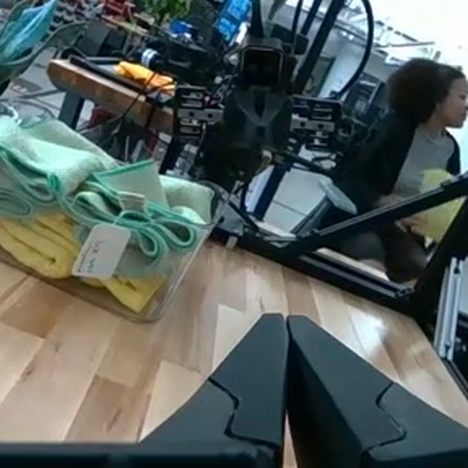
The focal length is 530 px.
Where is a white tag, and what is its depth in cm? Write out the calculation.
Position in the image: (103, 247)
Edges: (83, 244), (120, 260)
Apparent size = √((120 - 83)² + (260 - 244)²) = 40 px
Actual size ≈ 3.3 cm
Distance from the camera = focal length · actual size / apparent size = 530 · 3.3 / 40 = 43.7 cm
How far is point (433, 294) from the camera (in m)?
0.800
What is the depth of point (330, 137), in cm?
59.2
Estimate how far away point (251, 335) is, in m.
0.091
